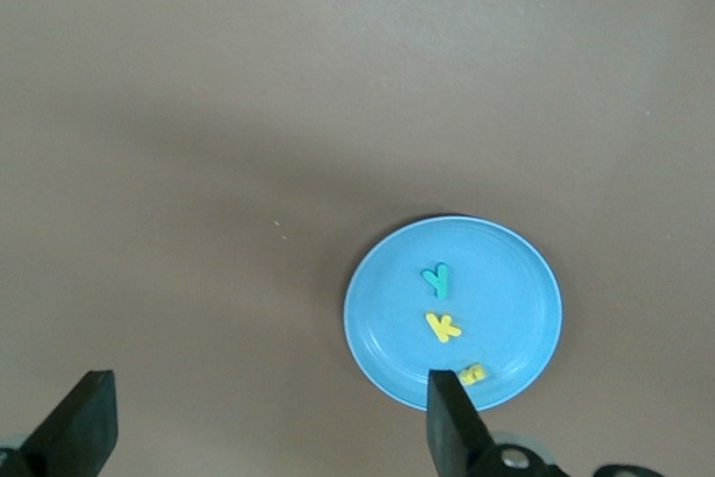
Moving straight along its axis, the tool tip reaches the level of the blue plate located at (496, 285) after 32.7 cm.
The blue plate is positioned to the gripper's right.
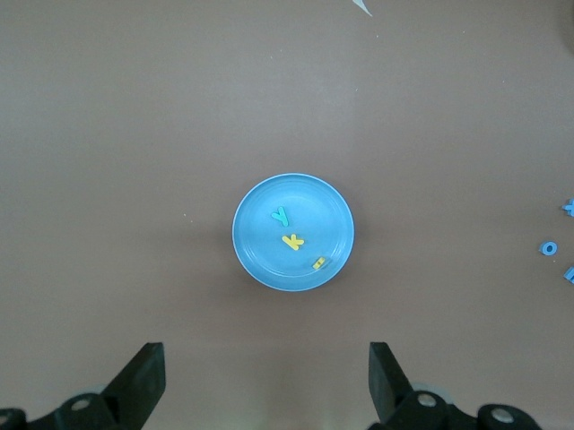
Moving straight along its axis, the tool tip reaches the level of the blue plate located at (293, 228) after 42.1 cm.
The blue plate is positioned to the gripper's right.
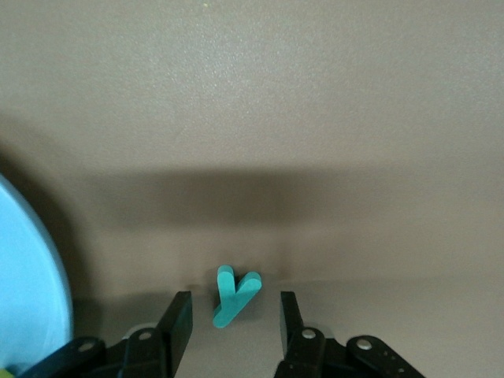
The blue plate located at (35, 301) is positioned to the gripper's left.
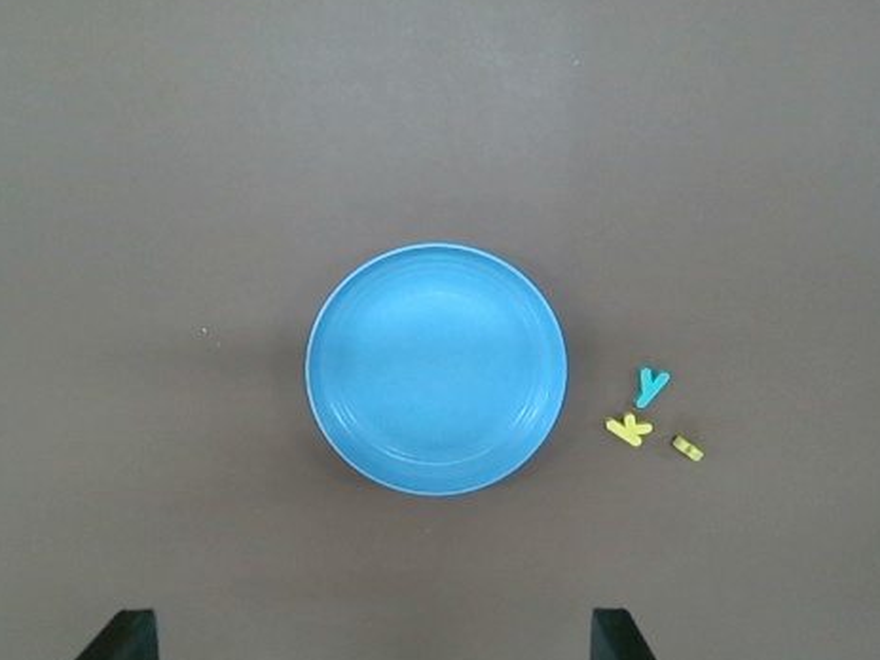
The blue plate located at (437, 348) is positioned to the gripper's right.
